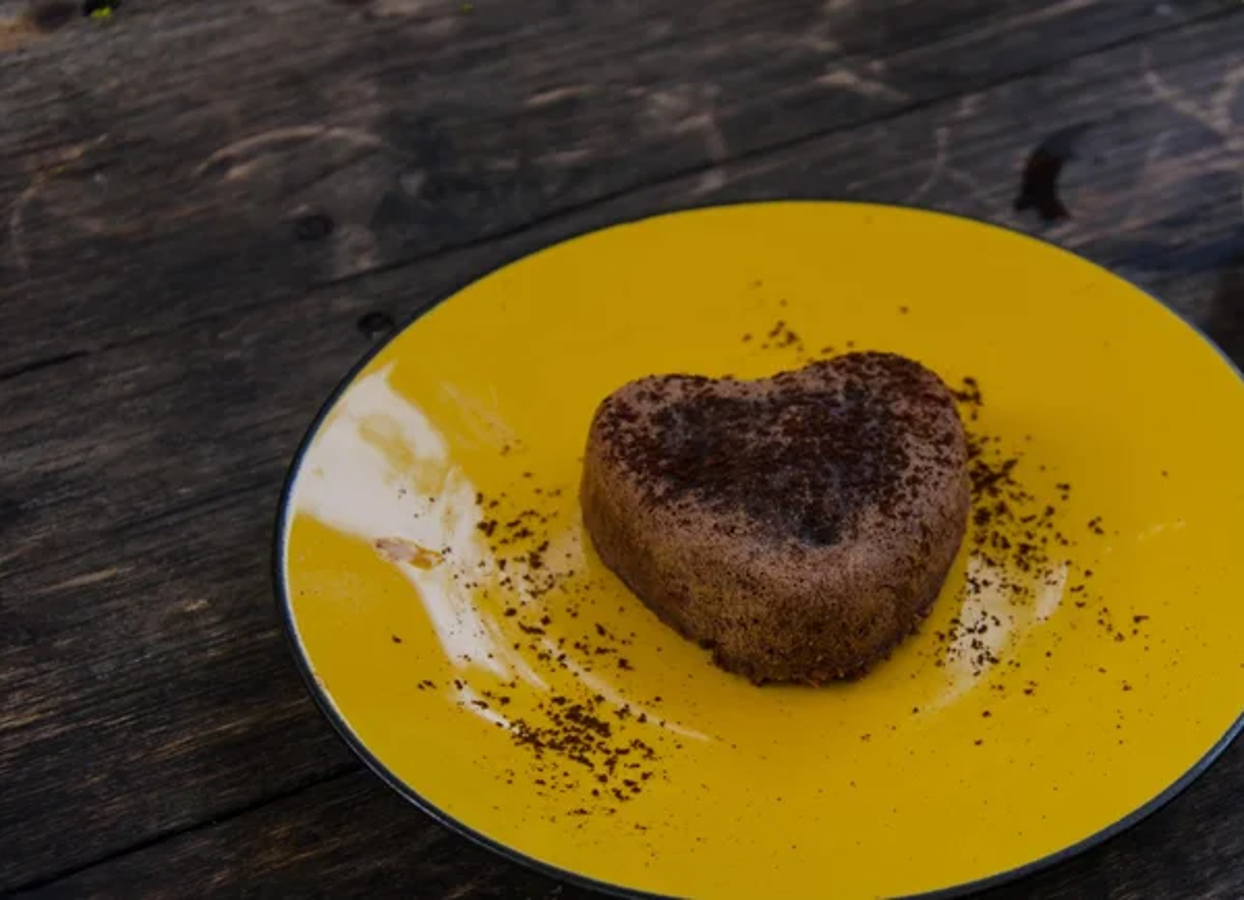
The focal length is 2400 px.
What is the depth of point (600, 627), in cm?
48.8
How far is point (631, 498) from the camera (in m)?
0.482
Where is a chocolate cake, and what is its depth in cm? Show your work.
Location: (784, 511)
Edge pixels: (581, 502), (967, 511)
Size in pixels = sqrt((967 - 581)**2 + (511 - 502)**2) = 386 px
Real size ~ 7.7 cm
Distance = focal length * real size / size in pixels = 2400 * 7.7 / 386 = 47.9 cm
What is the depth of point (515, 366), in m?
0.527
